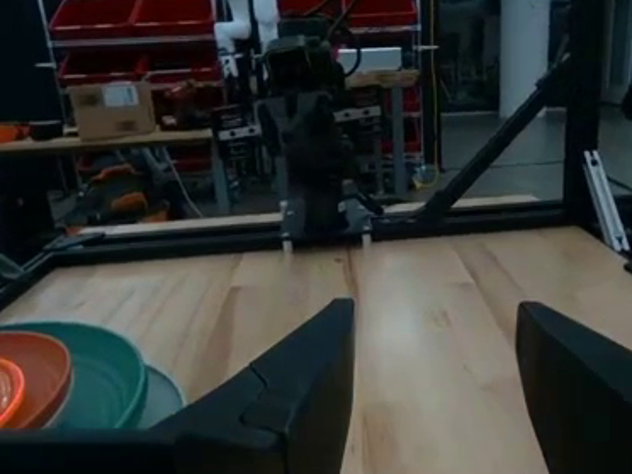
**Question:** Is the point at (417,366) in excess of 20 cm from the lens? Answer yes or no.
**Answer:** yes

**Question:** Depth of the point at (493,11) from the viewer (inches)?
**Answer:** 194.4 in

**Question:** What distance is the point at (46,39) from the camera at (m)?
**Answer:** 3.774 m

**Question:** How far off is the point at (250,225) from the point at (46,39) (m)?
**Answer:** 3.550 m

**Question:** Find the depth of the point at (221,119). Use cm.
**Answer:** 66.4 cm

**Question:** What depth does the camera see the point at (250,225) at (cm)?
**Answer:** 85.9 cm

